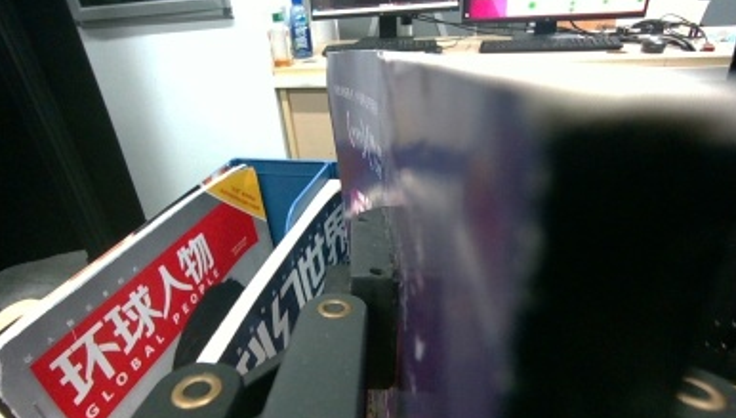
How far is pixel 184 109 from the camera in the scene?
1.565 m

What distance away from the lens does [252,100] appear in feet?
4.906

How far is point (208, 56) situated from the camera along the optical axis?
144.6 centimetres

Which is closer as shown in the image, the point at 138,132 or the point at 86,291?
the point at 86,291

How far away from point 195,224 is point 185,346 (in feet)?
0.261

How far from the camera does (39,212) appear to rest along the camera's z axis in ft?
5.013

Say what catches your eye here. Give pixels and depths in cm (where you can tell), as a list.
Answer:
- purple magazine (458,224)
- red-titled magazine (142,331): 22.7 cm

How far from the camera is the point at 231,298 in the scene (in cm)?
31.1

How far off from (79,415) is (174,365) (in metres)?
0.061

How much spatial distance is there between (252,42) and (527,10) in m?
0.975

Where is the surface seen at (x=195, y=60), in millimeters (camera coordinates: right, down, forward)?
(-610, -525, 1459)

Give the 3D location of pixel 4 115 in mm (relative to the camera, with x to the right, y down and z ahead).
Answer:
(-1205, -310, 1355)

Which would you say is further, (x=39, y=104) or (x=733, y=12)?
(x=733, y=12)

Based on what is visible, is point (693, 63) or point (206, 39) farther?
point (206, 39)

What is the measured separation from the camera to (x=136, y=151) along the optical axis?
1.696m

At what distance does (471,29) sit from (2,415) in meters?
1.855

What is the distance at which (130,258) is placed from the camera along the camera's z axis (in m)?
0.225

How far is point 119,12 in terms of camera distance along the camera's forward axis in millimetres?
1427
